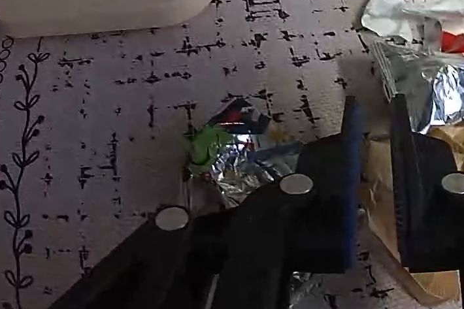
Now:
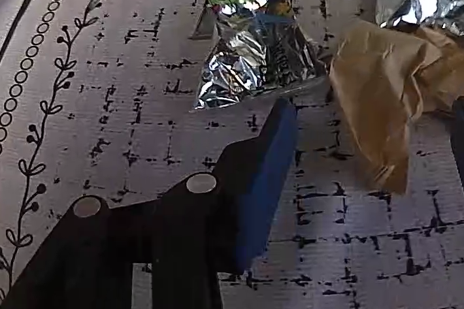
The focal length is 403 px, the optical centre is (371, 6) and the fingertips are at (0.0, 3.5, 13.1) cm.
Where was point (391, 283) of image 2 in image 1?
out of view
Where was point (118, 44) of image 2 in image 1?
[74, 189]
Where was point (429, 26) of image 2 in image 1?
[454, 124]
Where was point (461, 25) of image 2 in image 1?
out of view
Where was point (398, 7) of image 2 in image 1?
[421, 112]
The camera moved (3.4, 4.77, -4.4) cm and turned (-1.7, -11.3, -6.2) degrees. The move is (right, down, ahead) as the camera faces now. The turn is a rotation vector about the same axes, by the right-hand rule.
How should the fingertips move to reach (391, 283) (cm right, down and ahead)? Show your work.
In image 1: out of view, so can't triangulate
Depth by eye ≈ 14.8 cm
Right of the camera ≈ 0.9 cm
Down from the camera ≈ 12.3 cm
From the fingertips = (right, down, depth) - fingertips = (0.9, 12.3, 14.8) - (0.0, 3.5, 13.1) = (0.9, 8.8, 1.7) cm
Between the fingers? no
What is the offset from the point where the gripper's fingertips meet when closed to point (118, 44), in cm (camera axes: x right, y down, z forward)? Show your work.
In image 1: (74, 189)
Lens distortion: too large to triangulate
Depth by eye ≈ 21.9 cm
Right of the camera ≈ -16.1 cm
Down from the camera ≈ 2.4 cm
From the fingertips = (right, down, depth) - fingertips = (-16.1, 2.4, 21.9) - (0.0, 3.5, 13.1) = (-16.1, -1.1, 8.8) cm
Between the fingers? no
